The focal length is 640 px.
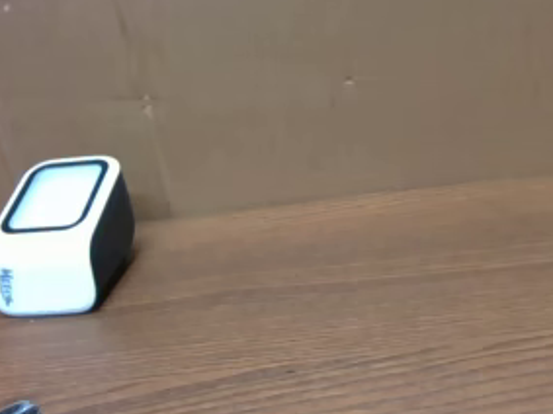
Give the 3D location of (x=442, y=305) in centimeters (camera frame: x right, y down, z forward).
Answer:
(11.9, 7.1, 44.3)

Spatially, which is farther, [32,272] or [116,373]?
[32,272]

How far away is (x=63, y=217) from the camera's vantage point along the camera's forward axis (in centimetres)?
52.5

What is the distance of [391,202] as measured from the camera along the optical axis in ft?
2.004

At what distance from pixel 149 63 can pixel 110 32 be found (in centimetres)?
4.3

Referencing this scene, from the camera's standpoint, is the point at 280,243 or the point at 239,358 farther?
the point at 280,243

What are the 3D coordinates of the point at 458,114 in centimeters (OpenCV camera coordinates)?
(17.8, -9.1, 60.2)

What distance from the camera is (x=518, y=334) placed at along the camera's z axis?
398 mm

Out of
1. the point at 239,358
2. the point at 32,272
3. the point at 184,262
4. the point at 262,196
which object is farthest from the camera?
the point at 262,196

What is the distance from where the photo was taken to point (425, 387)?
369mm

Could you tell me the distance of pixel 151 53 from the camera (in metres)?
0.605

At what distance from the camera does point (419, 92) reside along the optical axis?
0.598 meters

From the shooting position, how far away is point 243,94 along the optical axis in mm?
613

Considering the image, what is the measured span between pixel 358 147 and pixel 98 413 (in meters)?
0.345

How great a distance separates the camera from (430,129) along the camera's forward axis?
61.1 cm

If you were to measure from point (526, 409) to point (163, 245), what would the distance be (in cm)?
37.1

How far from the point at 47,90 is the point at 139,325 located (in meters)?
0.268

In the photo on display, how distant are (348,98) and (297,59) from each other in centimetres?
6.1

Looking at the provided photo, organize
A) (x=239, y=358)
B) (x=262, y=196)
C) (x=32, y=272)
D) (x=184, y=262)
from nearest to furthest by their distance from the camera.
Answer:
(x=239, y=358), (x=32, y=272), (x=184, y=262), (x=262, y=196)

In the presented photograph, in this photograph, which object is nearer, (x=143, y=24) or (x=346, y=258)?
(x=346, y=258)

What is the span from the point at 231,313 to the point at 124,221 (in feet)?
0.495

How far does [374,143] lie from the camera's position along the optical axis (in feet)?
2.039

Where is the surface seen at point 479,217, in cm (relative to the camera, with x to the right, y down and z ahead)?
(18.2, 1.0, 55.0)
